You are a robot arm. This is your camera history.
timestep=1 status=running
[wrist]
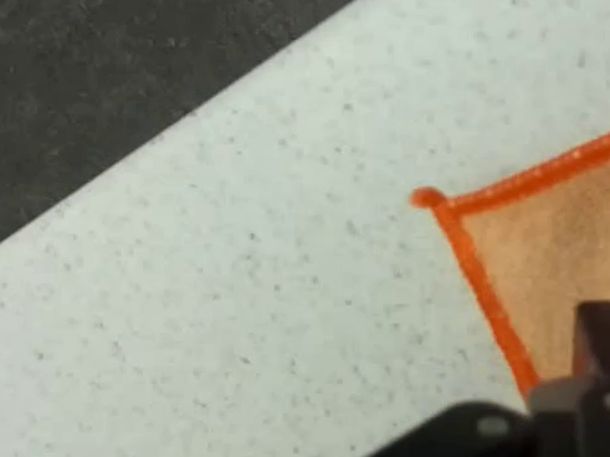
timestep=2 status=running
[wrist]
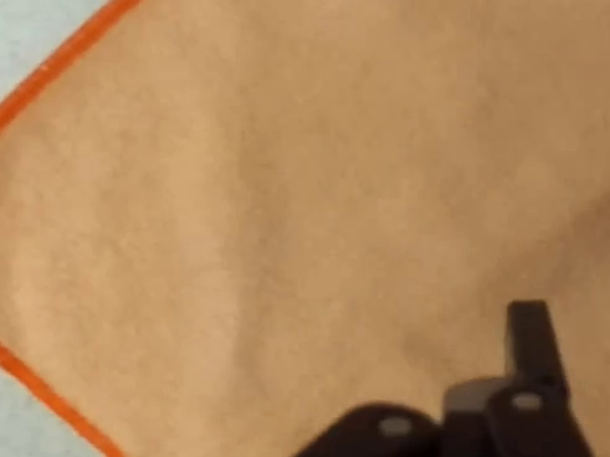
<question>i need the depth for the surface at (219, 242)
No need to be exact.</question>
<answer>283 millimetres</answer>
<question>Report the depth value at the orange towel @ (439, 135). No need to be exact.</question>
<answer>265 millimetres</answer>
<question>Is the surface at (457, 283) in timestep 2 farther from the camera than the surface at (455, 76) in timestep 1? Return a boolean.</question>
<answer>true</answer>
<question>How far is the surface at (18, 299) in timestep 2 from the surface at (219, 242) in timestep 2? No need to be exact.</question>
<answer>65 millimetres</answer>
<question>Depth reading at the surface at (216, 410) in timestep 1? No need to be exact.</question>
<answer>266 millimetres</answer>
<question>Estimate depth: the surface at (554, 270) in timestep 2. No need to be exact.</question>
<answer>279 millimetres</answer>
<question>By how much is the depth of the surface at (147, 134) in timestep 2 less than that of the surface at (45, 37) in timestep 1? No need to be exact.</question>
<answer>1197 millimetres</answer>
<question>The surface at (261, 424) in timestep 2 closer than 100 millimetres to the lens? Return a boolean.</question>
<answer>false</answer>
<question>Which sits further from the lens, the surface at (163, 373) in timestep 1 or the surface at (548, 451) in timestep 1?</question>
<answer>the surface at (163, 373) in timestep 1</answer>
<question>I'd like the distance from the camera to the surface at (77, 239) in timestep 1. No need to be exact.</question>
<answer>277 millimetres</answer>
